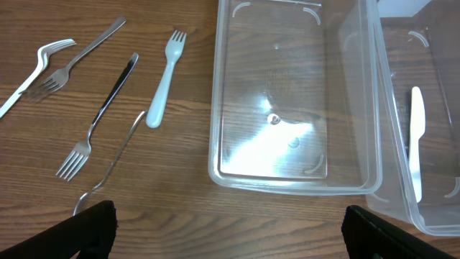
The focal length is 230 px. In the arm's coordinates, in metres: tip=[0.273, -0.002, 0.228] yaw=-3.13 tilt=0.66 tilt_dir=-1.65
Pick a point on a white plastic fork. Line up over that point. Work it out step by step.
White plastic fork: at (175, 47)
Going straight down, the gripper lands at: (217, 188)
Error right in the picture ≈ -0.072 m
Error up in the picture ≈ 0.210 m
Picture right, in the arm's axes = (cos(yaw), sin(yaw)) = (cos(-3.13), sin(-3.13)) = (-1.000, -0.012)
Picture up, in the arm's axes = (-sin(yaw), cos(yaw)) = (0.012, -1.000)
Move = error right × picture right + error up × picture up = -0.072 × (-1.000, -0.012) + 0.210 × (0.012, -1.000) = (0.075, -0.209) m
New position = tip + move = (0.273, -0.002) + (0.075, -0.209) = (0.348, -0.211) m
Distance to move = √(0.075² + (-0.209)²) = 0.222 m
Lined up to begin with (within 0.02 m)? 0.222 ≥ 0.02, so no
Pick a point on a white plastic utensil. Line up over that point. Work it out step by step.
White plastic utensil: at (417, 107)
Going straight down, the gripper lands at: (217, 188)
Error right in the picture ≈ 0.307 m
Error up in the picture ≈ 0.124 m
Picture right, in the arm's axes = (cos(yaw), sin(yaw)) = (cos(-3.13), sin(-3.13)) = (-1.000, -0.012)
Picture up, in the arm's axes = (-sin(yaw), cos(yaw)) = (0.012, -1.000)
Move = error right × picture right + error up × picture up = 0.307 × (-1.000, -0.012) + 0.124 × (0.012, -1.000) = (-0.306, -0.128) m
New position = tip + move = (0.273, -0.002) + (-0.306, -0.128) = (-0.033, -0.130) m
Distance to move = √((-0.306)² + (-0.128)²) = 0.332 m
Lined up to begin with (within 0.02 m)? 0.332 ≥ 0.02, so no
